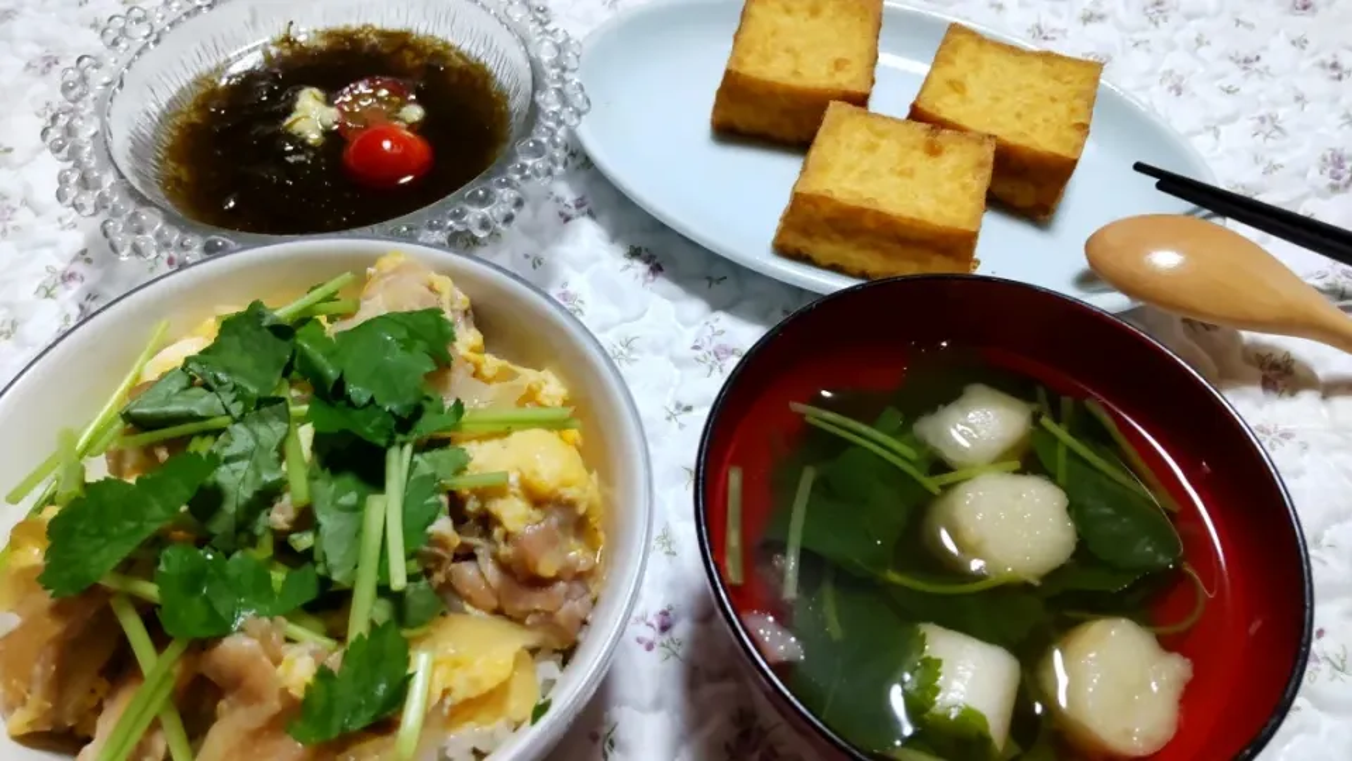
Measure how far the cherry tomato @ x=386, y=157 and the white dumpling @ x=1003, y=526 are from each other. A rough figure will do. I'd say 7in.
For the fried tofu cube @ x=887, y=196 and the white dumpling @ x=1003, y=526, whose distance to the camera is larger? The fried tofu cube is further away.
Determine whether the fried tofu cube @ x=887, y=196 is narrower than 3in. yes
